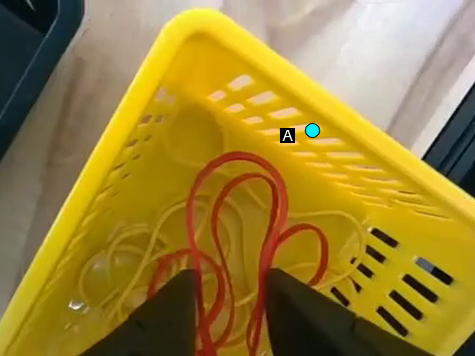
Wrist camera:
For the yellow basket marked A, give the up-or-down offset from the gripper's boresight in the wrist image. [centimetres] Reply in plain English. 4.3 centimetres up in the wrist view.
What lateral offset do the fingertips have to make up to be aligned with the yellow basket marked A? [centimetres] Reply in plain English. Roughly 1.9 centimetres to the right.
